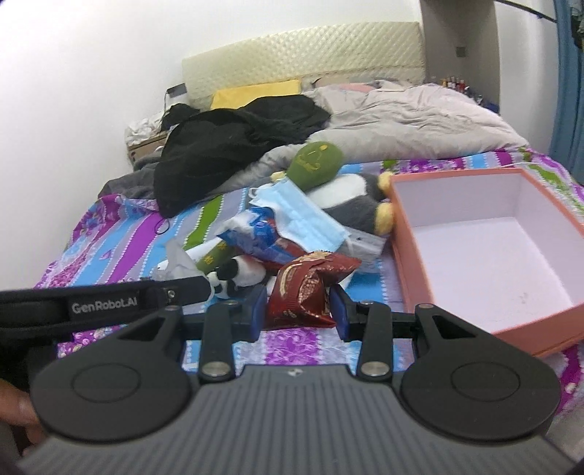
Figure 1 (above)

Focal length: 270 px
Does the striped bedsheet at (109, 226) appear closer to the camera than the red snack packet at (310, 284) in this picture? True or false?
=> False.
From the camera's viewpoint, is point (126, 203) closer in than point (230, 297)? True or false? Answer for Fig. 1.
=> False.
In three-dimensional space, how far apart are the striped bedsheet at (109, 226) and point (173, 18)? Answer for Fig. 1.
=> 72.3 inches.
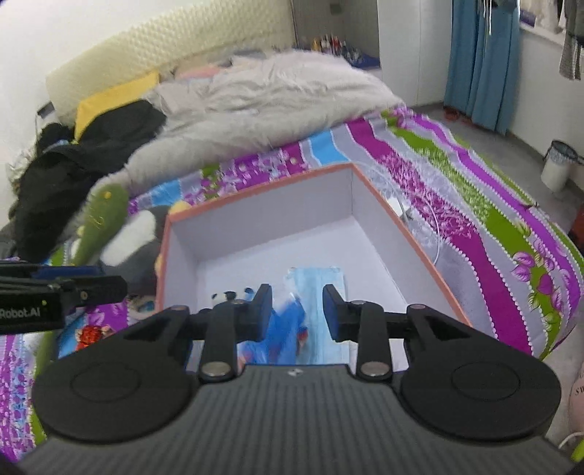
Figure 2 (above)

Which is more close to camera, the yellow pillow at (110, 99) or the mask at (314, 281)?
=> The mask.
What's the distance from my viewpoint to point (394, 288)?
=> 14.7 inches.
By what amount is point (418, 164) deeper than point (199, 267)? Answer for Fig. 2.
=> 4.2 inches.
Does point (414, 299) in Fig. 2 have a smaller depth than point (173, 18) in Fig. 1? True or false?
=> True.
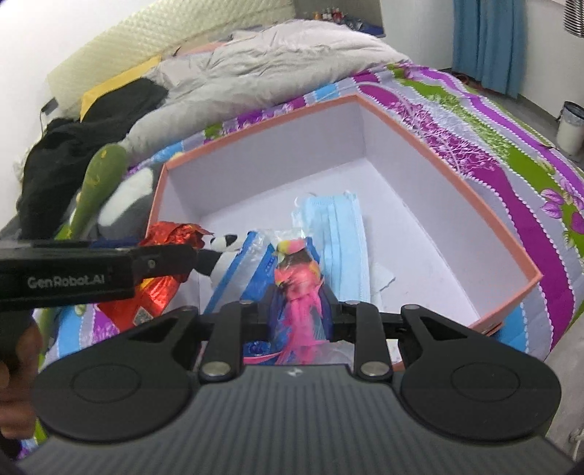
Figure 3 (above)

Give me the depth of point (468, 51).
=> 58.5 inches.
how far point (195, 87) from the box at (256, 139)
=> 19.6 inches.
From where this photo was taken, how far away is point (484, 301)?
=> 8.2 inches.
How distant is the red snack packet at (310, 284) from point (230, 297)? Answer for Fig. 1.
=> 13.4 inches.
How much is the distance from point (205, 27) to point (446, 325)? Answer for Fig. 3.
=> 76.9 inches.
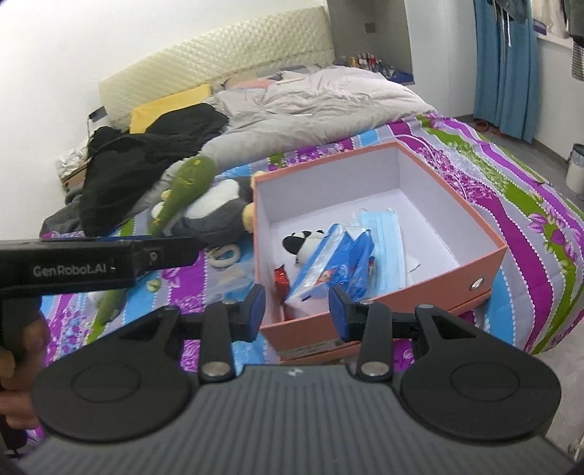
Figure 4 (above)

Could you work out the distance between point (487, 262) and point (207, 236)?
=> 18.6 inches.
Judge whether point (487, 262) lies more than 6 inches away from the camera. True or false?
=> True.
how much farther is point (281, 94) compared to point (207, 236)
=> 23.8 inches.
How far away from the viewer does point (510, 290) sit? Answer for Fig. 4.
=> 12.4 inches.
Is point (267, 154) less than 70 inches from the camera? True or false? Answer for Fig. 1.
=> True.
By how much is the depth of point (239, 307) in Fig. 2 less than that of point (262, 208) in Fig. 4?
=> 16.8 inches.
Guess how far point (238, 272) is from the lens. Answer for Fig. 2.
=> 17.4 inches.
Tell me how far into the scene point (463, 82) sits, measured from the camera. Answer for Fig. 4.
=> 67.3 inches.
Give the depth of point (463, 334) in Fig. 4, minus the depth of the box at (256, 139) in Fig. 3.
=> -12.1 inches.
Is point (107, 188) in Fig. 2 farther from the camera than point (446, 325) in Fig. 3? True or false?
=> True.
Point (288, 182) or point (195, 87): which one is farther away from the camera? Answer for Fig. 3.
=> Point (195, 87).
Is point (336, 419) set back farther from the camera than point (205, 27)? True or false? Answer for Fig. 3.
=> False.
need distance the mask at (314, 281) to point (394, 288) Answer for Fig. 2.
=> 4.8 inches.
